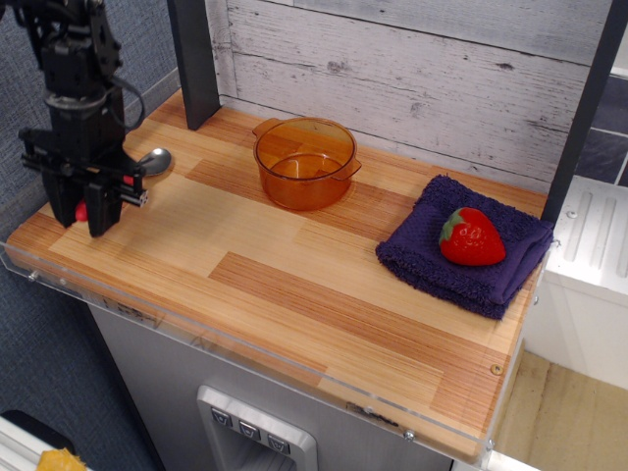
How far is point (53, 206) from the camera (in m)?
0.449
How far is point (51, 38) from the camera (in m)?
0.382
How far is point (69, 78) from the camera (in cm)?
38.2
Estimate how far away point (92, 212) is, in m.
0.437
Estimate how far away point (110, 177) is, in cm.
42.6
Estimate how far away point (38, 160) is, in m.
0.442
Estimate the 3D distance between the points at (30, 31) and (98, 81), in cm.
4.8
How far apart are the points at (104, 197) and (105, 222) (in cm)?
2.5
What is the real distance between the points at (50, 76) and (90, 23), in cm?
4.8
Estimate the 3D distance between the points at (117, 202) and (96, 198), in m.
0.030
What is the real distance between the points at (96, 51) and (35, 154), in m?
0.117
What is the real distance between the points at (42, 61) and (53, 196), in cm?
10.6
